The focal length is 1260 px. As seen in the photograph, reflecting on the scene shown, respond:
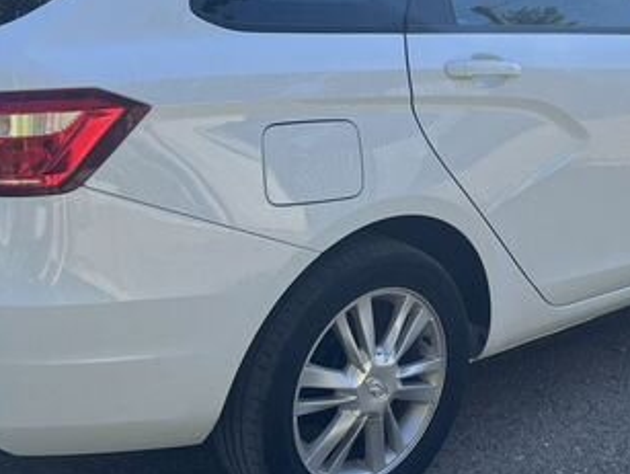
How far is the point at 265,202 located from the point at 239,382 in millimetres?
453

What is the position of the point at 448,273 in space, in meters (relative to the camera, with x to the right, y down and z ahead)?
(0.37, 0.10, 3.49)

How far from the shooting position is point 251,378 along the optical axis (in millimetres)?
3087

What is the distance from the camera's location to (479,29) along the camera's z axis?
3436 millimetres

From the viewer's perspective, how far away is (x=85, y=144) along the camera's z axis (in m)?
2.74

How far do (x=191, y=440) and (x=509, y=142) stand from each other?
1.16 meters

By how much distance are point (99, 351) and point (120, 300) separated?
0.40 feet

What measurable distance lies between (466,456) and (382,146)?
3.64 feet

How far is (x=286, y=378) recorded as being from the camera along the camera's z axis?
3107 millimetres

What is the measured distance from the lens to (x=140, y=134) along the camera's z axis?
9.12 feet

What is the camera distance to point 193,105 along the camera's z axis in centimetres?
283

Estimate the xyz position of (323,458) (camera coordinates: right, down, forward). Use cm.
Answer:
(3, 56, 329)

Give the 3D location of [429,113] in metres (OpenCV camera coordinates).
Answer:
(0.30, -0.32, 3.25)

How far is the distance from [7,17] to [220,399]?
99 centimetres

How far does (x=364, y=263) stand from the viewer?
317cm

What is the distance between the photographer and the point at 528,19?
3.61 meters

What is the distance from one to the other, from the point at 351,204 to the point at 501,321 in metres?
0.78

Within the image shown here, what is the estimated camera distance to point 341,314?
10.4ft
